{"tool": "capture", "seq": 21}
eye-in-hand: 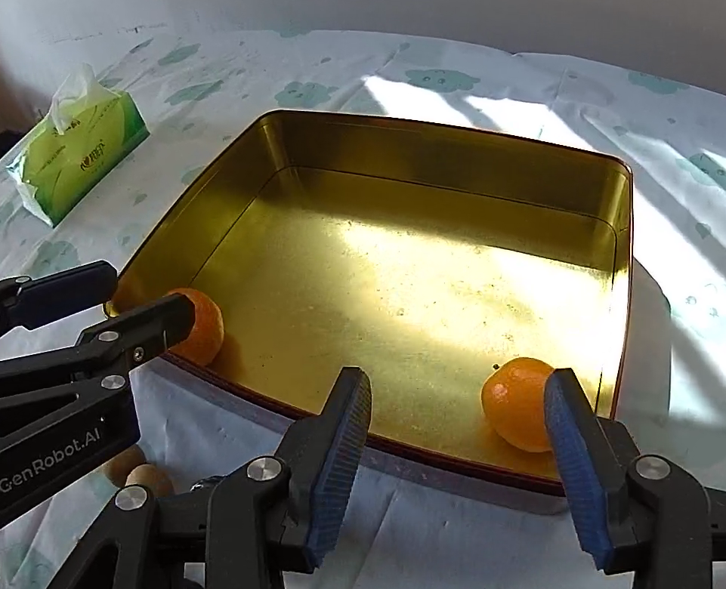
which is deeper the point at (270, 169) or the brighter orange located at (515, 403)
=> the point at (270, 169)
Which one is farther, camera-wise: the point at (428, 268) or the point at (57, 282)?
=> the point at (428, 268)
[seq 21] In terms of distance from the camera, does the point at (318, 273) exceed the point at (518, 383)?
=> yep
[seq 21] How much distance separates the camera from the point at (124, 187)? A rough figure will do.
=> 36cm
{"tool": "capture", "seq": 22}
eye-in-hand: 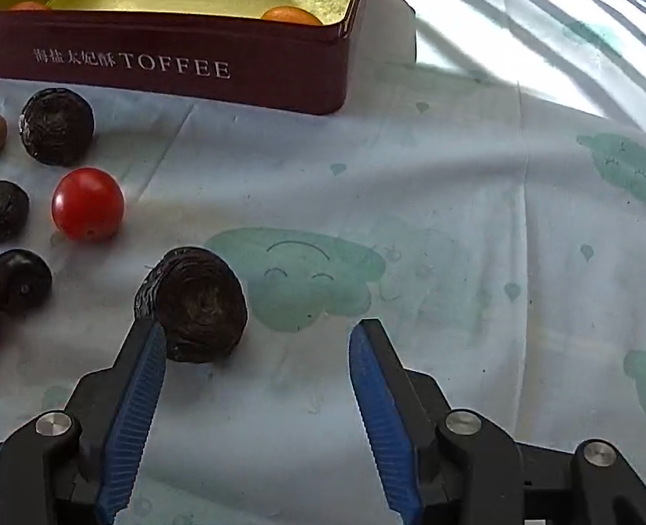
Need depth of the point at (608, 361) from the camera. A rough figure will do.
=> 17cm
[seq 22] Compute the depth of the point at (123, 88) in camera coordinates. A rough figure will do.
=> 24cm
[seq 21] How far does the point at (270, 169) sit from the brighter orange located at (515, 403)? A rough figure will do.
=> 24cm
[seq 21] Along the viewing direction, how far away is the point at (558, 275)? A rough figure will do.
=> 23cm
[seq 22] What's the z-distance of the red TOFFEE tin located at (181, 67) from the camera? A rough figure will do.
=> 22cm
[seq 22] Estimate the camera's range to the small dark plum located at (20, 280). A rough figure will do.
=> 16cm
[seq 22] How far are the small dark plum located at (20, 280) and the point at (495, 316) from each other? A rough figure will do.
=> 18cm
